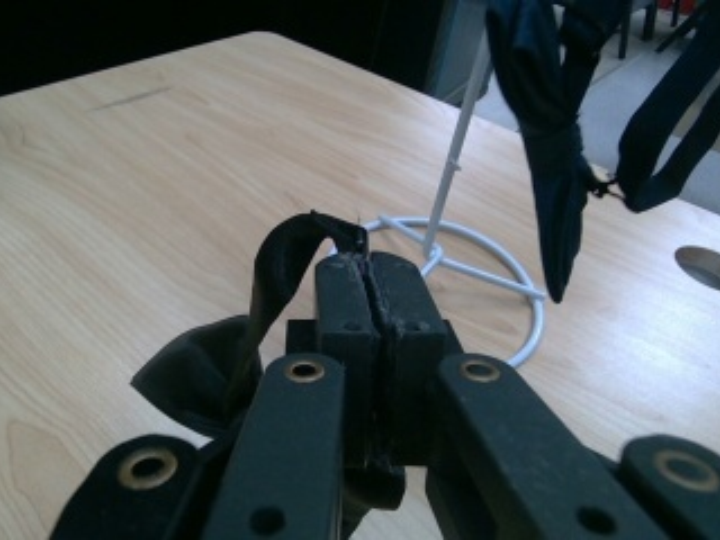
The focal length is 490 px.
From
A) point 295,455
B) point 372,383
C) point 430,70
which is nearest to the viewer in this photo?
point 295,455

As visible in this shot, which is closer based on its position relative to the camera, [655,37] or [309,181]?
[309,181]

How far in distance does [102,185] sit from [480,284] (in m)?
0.276

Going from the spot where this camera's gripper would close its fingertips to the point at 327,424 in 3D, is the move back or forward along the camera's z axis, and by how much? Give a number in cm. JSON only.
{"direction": "back", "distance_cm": 5.3}

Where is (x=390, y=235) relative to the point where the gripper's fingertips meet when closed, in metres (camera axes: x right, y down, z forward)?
(0.020, -0.031, 0.232)

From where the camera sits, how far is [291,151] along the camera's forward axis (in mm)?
411

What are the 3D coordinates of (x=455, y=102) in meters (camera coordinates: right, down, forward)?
(0.359, -0.636, 1.883)

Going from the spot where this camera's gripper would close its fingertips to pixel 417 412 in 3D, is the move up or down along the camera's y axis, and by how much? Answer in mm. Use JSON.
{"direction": "down", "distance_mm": 17}

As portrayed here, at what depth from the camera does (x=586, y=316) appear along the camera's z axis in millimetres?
314

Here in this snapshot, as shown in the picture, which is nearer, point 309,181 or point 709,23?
point 709,23

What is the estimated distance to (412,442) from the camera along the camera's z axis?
82 mm

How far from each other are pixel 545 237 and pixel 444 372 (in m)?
0.130

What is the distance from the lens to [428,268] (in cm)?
28.6

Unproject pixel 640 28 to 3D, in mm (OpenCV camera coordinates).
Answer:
(1672, -1452, 3045)

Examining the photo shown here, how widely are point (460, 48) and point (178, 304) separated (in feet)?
5.245

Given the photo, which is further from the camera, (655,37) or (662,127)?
(655,37)

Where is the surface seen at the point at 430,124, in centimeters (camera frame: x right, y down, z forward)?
(6.8, -14.1, 48.1)

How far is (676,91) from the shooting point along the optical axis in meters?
0.165

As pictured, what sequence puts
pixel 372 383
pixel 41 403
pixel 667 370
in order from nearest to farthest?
pixel 372 383 → pixel 41 403 → pixel 667 370

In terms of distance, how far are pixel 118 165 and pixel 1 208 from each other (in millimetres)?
86

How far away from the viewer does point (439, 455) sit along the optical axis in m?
0.077

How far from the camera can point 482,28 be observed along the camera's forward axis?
1708mm

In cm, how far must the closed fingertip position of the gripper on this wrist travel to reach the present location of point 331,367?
4.2

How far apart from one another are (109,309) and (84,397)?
0.057m

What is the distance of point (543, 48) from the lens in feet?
0.506

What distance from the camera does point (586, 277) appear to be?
342mm

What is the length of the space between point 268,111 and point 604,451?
0.381 m
